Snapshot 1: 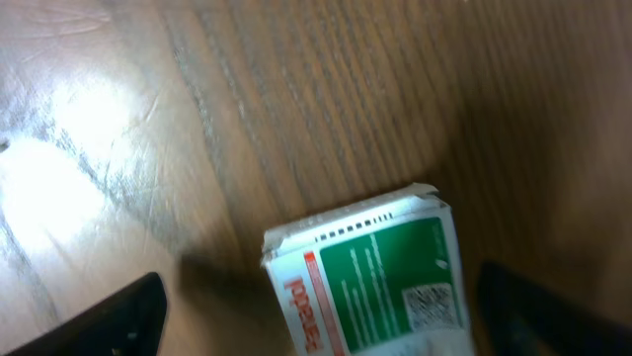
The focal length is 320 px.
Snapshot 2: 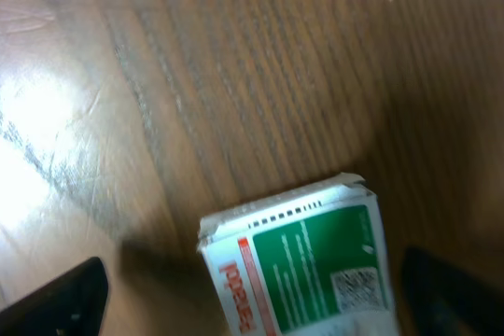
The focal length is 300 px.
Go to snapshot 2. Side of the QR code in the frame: right.
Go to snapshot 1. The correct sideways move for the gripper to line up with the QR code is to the right.
